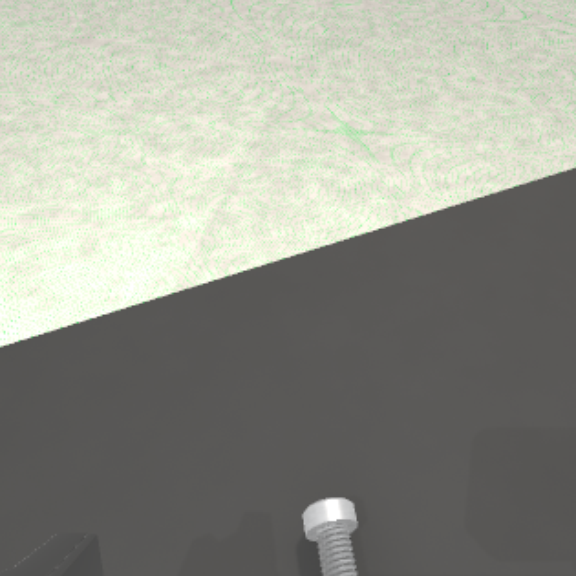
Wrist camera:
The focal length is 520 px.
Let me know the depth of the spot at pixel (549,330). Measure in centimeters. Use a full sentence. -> The spot at pixel (549,330) is at a depth of 24.1 cm.
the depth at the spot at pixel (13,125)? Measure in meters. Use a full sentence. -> The estimated depth of the spot at pixel (13,125) from the camera is 1.892 m.
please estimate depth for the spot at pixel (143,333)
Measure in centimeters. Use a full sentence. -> In camera coordinates, the spot at pixel (143,333) has a depth of 26.3 cm.
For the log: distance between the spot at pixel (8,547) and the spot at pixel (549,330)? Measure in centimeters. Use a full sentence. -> distance from the spot at pixel (8,547) to the spot at pixel (549,330) is roughly 24.5 cm
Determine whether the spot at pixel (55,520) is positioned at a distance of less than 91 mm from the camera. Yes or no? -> no
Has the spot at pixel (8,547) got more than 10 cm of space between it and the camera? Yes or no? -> yes
